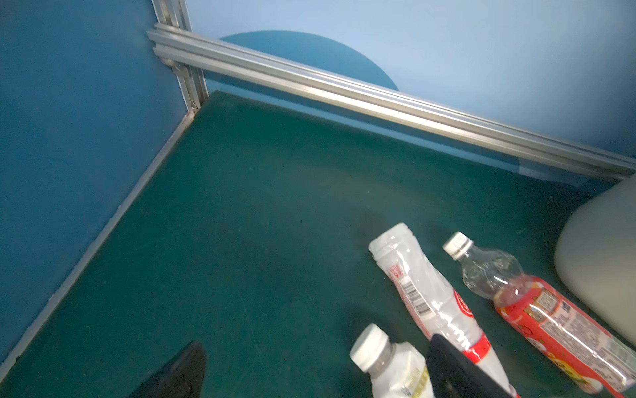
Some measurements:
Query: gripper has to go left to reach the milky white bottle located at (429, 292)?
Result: No
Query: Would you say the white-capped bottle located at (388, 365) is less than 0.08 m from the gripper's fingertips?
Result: No
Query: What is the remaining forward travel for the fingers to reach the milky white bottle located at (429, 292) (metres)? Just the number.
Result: 0.110
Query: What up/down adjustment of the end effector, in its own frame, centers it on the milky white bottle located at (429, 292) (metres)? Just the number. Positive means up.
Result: -0.086
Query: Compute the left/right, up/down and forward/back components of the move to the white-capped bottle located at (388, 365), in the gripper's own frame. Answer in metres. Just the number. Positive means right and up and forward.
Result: 0.067, -0.114, 0.058
